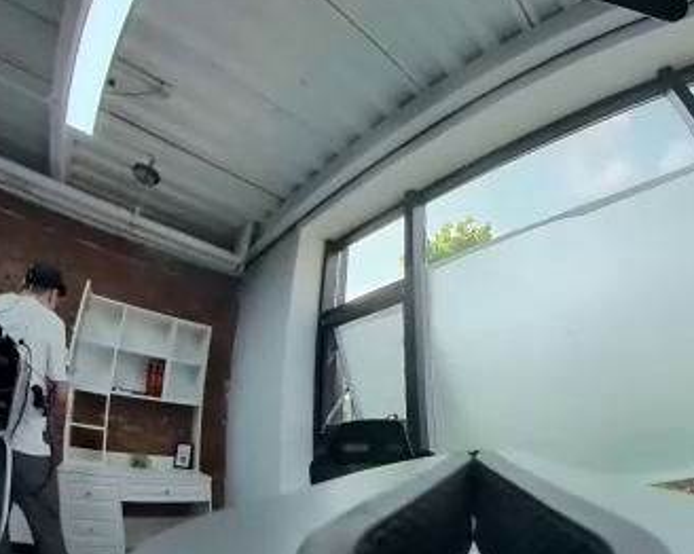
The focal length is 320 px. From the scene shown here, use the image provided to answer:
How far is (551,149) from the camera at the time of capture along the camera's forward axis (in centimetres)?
139.9

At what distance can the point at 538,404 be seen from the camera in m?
1.093

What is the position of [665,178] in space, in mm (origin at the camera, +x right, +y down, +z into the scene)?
(1283, -461, 866)

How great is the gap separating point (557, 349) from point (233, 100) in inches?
89.27

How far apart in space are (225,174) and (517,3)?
2.271 meters

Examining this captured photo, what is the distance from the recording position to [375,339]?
83.32 inches

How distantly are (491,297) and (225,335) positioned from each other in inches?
100.77

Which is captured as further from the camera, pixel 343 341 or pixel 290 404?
pixel 343 341

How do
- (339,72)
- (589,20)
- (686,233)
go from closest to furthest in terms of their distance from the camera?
(686,233), (589,20), (339,72)

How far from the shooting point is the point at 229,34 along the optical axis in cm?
153.8

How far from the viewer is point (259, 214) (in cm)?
302.2

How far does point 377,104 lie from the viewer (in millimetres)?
1849

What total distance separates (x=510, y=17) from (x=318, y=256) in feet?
6.882

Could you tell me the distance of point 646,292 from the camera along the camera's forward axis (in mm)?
846

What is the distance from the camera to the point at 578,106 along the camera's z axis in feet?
4.087

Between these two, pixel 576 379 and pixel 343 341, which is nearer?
pixel 576 379

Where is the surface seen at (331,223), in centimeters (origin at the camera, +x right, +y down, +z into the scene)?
(-12.9, -41.4, 253.6)

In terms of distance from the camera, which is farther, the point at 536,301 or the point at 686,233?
the point at 536,301

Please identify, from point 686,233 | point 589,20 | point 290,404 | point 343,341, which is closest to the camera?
point 686,233

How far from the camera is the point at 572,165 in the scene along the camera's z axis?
1.271 m

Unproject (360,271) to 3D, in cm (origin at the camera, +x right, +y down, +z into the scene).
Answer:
(10.1, -4.1, 250.2)

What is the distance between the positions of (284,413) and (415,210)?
1.583 meters

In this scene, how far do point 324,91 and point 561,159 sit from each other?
1.400 meters
